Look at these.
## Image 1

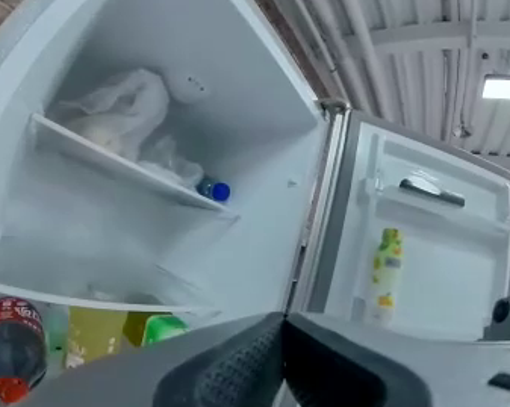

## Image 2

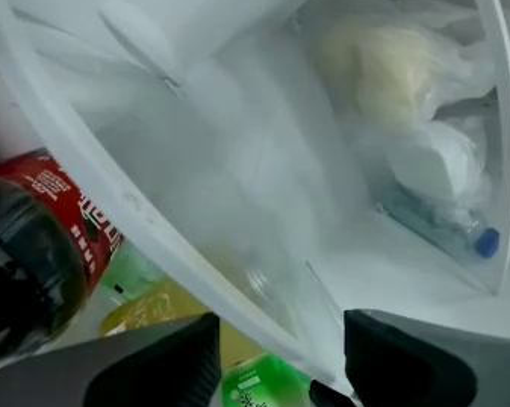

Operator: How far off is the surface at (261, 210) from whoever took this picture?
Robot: 39.8 cm
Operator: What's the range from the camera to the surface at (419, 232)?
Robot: 32.9 cm
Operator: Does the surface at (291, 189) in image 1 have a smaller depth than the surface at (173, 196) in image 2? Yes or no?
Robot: no
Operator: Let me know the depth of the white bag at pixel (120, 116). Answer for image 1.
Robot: 39.8 cm
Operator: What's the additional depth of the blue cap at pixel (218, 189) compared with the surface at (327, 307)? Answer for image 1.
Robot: 17.2 cm
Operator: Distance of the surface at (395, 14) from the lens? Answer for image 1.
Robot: 115.8 cm
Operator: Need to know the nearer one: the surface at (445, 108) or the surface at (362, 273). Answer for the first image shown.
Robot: the surface at (362, 273)
